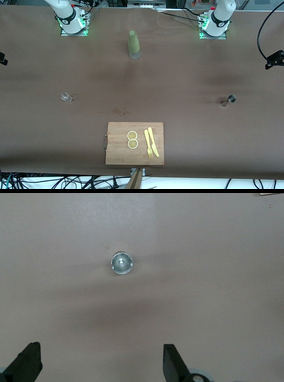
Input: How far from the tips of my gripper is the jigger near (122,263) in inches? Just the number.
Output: 12.3
